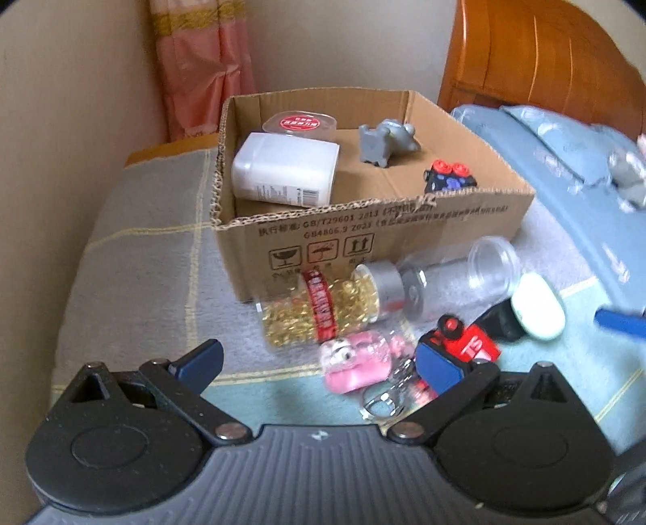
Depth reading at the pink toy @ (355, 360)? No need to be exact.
roughly 7 in

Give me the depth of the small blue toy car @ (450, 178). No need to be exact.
roughly 10 in

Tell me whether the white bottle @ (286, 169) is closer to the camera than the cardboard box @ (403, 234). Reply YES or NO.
NO

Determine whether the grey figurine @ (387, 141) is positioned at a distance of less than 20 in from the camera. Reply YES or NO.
YES

